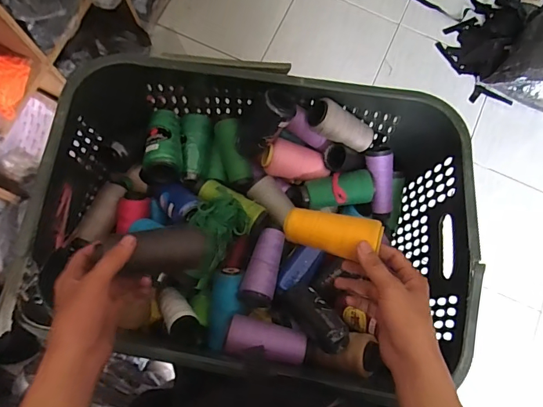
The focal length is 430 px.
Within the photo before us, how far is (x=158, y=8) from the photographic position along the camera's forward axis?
4.907 feet

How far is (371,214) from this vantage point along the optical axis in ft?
2.292

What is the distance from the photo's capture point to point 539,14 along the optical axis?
1.394 meters

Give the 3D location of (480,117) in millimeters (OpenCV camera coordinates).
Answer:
(742, -306, 1461)

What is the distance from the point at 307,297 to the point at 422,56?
1.221 metres

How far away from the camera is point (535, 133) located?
1.437m

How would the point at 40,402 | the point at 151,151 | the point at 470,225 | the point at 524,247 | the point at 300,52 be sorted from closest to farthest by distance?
the point at 40,402 < the point at 470,225 < the point at 151,151 < the point at 524,247 < the point at 300,52

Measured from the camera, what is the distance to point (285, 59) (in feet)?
4.956

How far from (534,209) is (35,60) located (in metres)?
1.534

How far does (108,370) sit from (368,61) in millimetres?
1282

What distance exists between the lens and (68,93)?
563 millimetres

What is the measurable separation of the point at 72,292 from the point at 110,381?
0.934 meters

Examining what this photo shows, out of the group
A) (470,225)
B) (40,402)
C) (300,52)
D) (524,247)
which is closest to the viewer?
(40,402)

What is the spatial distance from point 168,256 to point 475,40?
1.407m

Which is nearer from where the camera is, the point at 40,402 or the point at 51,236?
the point at 40,402

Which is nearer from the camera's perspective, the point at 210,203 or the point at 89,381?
the point at 89,381

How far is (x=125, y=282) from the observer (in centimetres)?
49.8

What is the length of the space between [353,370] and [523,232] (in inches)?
43.89

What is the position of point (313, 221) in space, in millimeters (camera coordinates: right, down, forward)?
(48, 21, 478)

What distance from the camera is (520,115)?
4.705 ft

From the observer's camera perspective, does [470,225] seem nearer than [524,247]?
Yes

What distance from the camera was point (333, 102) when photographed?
0.614 metres

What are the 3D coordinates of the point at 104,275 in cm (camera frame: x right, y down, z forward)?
(-15.8, 6.8, 42.2)
